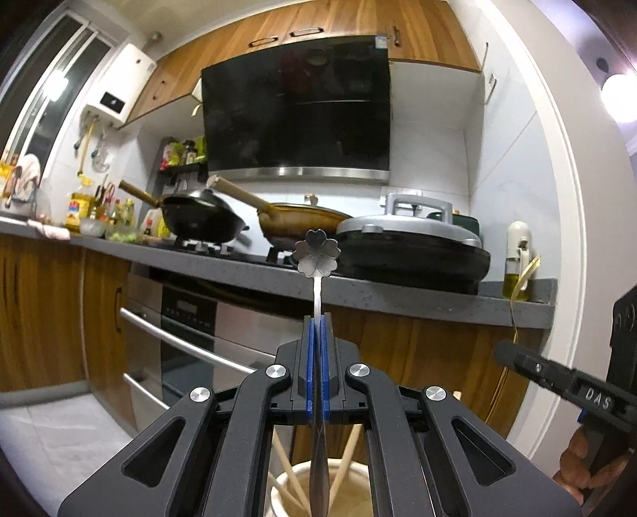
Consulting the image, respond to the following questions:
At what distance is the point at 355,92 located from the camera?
0.76 m

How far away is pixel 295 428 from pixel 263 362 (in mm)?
151

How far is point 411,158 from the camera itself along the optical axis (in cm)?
94.3

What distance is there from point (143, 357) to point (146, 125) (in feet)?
4.51

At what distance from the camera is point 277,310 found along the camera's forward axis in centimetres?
46.9

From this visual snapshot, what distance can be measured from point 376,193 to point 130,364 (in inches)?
44.00

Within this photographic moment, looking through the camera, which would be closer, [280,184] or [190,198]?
[190,198]

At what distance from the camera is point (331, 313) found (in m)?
0.41

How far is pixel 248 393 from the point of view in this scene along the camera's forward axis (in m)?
0.07

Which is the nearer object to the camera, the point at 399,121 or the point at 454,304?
the point at 454,304

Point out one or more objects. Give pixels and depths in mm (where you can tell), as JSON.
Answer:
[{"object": "brown pan", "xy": [303, 223], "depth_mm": 633}, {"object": "lidded griddle", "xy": [410, 247], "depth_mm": 325}, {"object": "grey counter", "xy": [398, 294], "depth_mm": 353}, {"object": "black wok", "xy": [203, 219], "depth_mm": 819}, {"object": "steel oven", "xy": [191, 338], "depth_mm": 481}, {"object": "cream holder", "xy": [287, 489]}]

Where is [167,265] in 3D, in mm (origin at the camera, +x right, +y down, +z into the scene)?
(-346, 5, 484)

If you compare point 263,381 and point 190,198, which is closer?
point 263,381

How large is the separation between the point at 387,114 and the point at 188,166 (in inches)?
40.81

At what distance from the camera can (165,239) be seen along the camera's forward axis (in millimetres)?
1111

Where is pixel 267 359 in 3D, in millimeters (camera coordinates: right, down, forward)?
(-96, 181, 427)

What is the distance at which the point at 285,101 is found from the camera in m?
0.85

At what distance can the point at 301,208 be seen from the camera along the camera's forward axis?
631 mm
